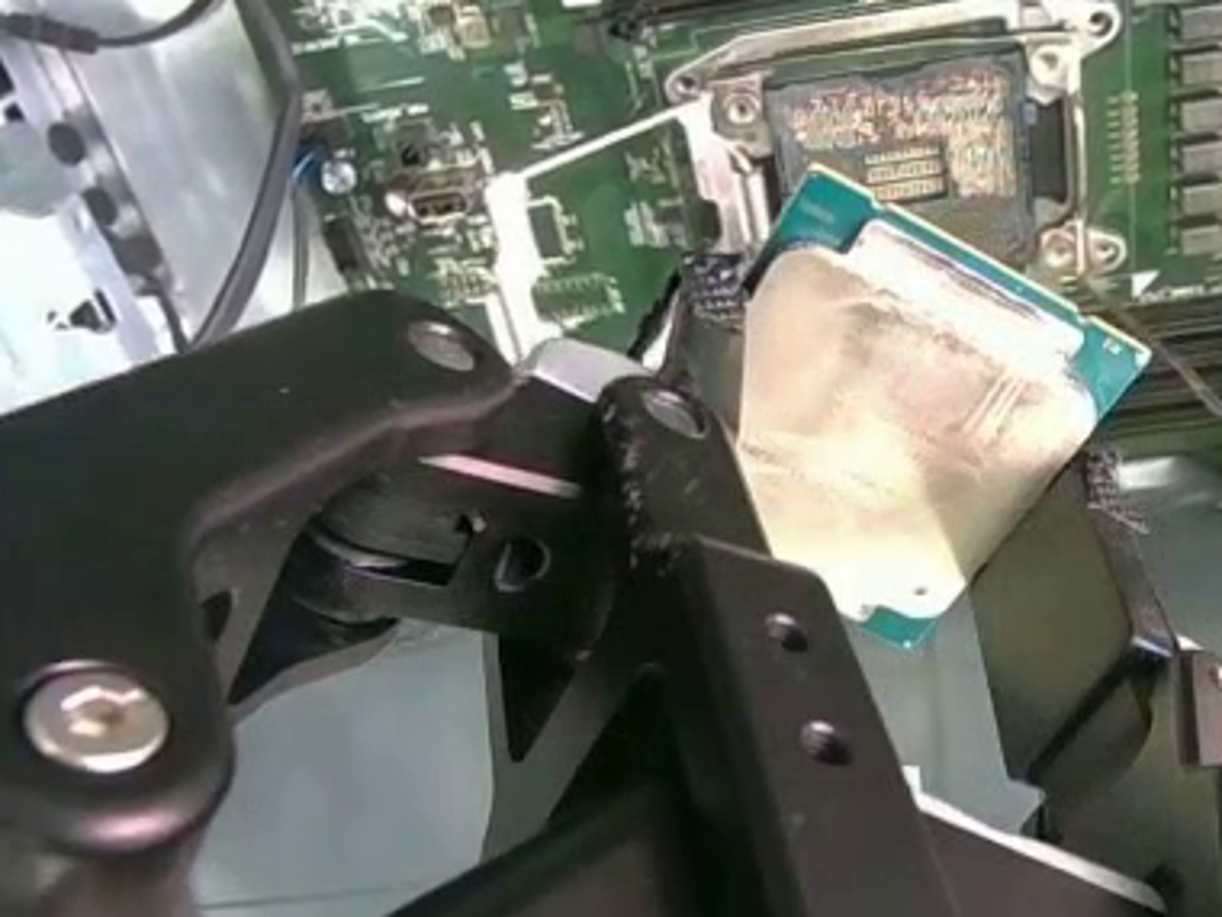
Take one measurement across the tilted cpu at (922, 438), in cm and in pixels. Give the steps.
Actual size ≈ 4.0 cm
Endpoints: (744, 337), (1032, 500)
Apparent size = √((1032 - 744)² + (500 - 337)²) = 331 px
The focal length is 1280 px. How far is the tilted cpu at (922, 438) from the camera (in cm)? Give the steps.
Distance = focal length × actual size / apparent size = 1280 × 4.0 / 331 = 15.5 cm
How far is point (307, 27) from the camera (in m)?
0.287
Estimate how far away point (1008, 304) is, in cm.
14.0
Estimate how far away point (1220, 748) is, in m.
0.109
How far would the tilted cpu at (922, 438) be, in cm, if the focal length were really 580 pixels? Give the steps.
Distance = focal length × actual size / apparent size = 580 × 4.0 / 331 = 7.0 cm
